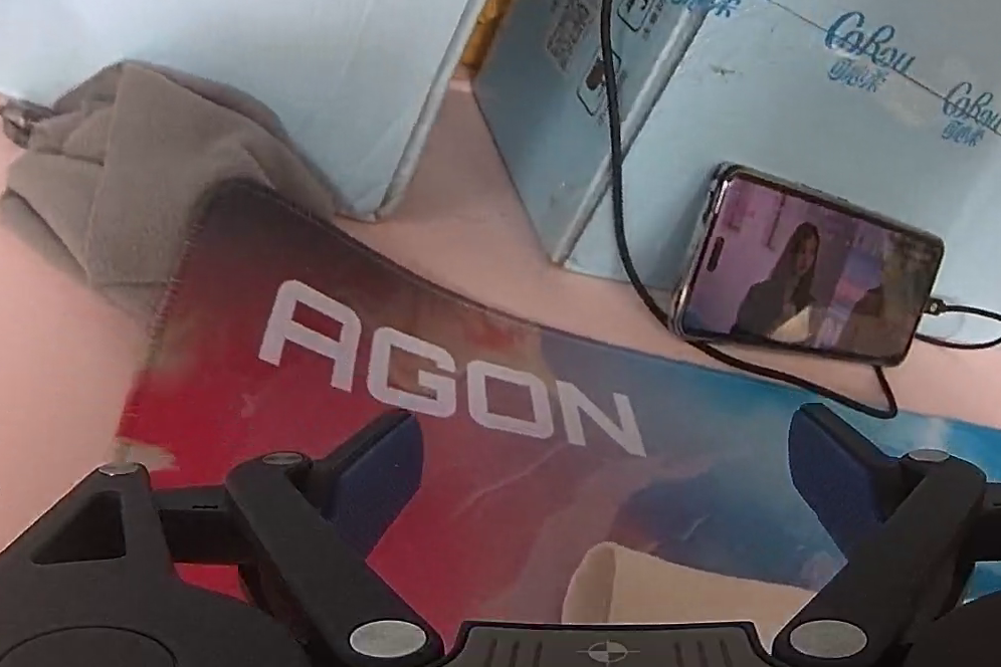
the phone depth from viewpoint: 0.336 m
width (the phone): 0.074 m
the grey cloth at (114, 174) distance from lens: 0.194 m
